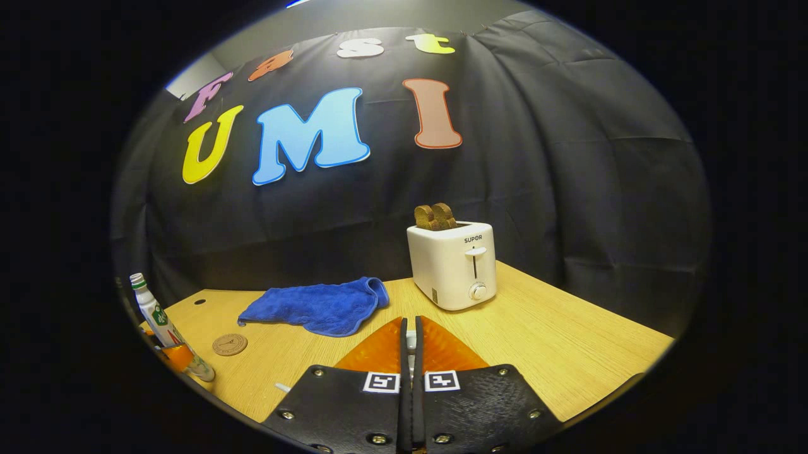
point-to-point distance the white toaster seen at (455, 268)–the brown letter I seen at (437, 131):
483 millimetres
